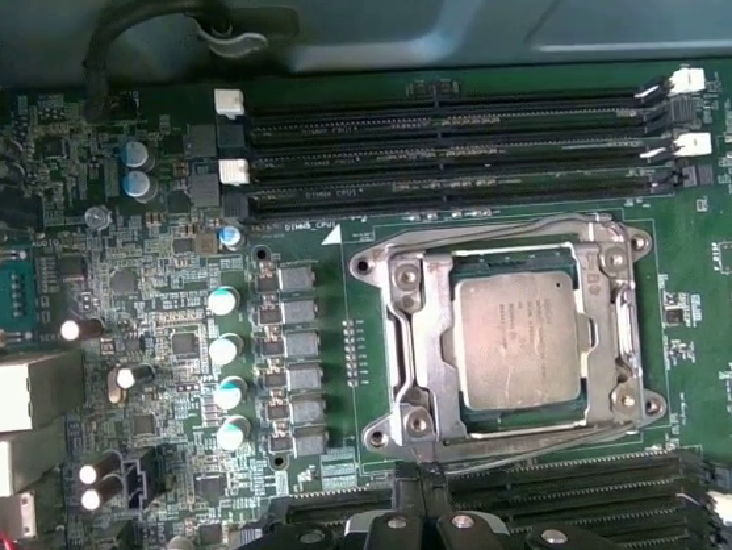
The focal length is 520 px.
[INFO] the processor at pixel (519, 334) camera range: 16.3 centimetres
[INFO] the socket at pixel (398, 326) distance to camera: 16.4 centimetres
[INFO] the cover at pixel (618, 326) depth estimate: 16.8 centimetres
